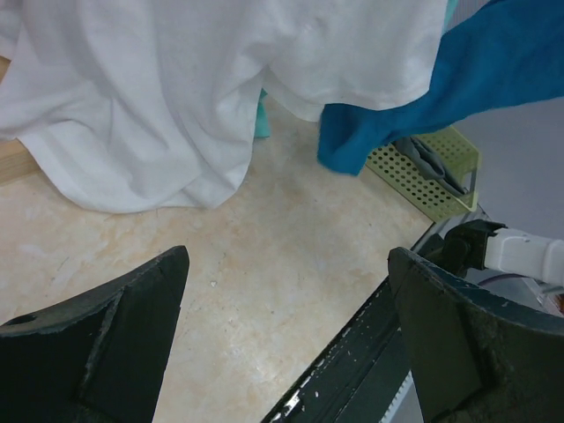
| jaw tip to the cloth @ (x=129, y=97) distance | 32.3 centimetres |
